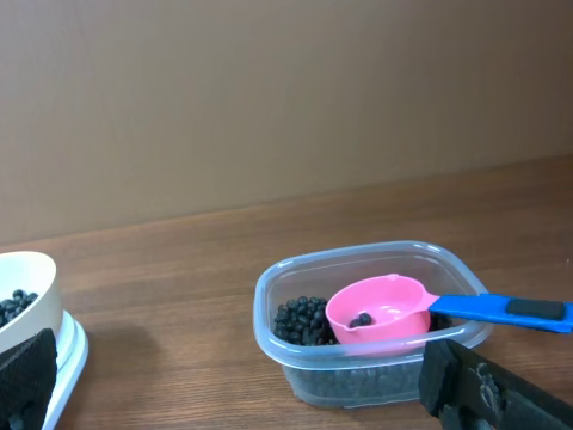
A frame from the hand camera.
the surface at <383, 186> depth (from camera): 62.5 centimeters
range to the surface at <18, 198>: 59.8 centimeters
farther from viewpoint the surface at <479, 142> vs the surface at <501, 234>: The surface at <479, 142>
